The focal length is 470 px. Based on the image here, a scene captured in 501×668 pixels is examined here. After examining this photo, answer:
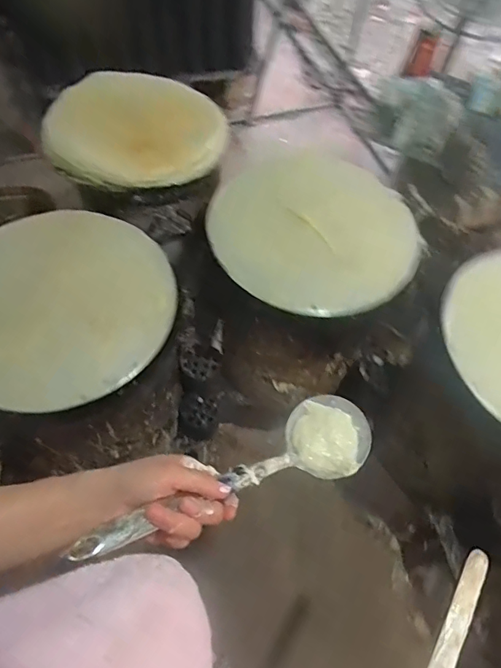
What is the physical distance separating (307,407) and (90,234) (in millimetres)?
519

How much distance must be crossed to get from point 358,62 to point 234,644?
253.2 centimetres

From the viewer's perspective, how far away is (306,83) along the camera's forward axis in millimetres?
2475

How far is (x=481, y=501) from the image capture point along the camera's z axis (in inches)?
39.31

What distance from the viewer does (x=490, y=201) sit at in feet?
3.331

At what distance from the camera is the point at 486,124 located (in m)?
1.086

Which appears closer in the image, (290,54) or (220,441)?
(220,441)

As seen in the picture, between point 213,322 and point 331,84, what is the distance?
1790 mm

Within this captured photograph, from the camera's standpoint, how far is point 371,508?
135.7 cm

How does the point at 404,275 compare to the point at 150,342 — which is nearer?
the point at 150,342

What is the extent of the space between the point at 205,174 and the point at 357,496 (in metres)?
0.974

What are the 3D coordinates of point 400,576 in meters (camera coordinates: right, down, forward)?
(0.423, 0.684, 1.320)

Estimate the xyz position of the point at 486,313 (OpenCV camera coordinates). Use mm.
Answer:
(415, -36, 824)

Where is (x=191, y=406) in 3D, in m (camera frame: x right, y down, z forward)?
(-0.139, 0.172, 1.111)

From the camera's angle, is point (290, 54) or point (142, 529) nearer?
point (142, 529)

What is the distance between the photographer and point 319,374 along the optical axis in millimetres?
1055

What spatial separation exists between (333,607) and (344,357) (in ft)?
2.475

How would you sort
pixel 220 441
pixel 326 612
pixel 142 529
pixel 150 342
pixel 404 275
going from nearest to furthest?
1. pixel 142 529
2. pixel 150 342
3. pixel 404 275
4. pixel 326 612
5. pixel 220 441

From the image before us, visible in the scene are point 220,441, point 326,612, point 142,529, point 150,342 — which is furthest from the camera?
point 220,441

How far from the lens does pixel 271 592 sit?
4.181 feet

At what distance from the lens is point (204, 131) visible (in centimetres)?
99.6

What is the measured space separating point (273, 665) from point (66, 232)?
1.175 m

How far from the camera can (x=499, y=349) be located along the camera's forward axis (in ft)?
2.593
